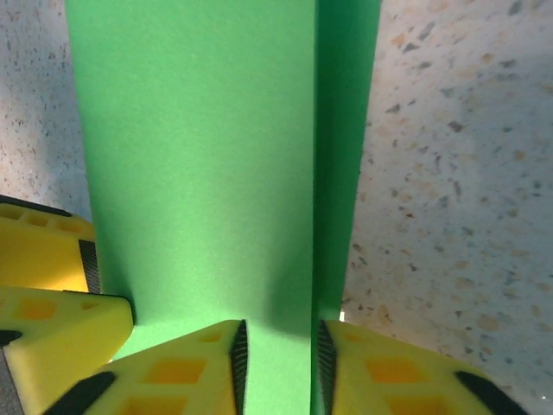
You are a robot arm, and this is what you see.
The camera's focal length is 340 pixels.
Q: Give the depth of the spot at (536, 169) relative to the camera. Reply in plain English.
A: The spot at (536, 169) appears at a camera distance of 2.6 in.
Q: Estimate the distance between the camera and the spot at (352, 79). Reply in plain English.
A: By my estimate, the spot at (352, 79) is 3.1 in from the camera.
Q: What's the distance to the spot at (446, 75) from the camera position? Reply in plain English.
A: The camera depth at the spot at (446, 75) is 2.8 in.
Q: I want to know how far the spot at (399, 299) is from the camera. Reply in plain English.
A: The camera depth at the spot at (399, 299) is 3.4 in.
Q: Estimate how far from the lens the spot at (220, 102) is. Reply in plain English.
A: Measured from the camera, the spot at (220, 102) is 3.4 in away.
